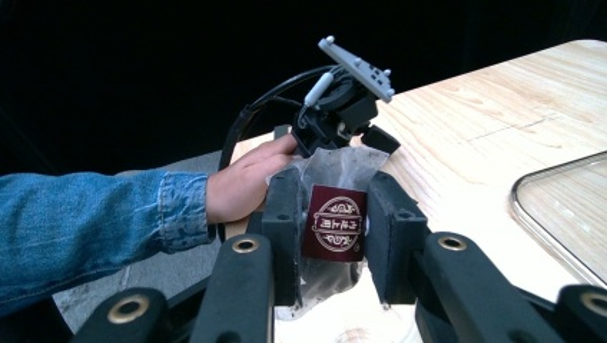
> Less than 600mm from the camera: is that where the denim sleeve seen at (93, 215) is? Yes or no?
yes
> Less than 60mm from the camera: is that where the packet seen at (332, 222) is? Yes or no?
no
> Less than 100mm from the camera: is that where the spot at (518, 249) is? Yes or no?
no
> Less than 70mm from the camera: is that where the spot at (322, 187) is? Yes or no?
no
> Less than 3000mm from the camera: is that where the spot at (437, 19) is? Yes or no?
yes
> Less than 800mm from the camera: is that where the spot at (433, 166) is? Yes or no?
yes
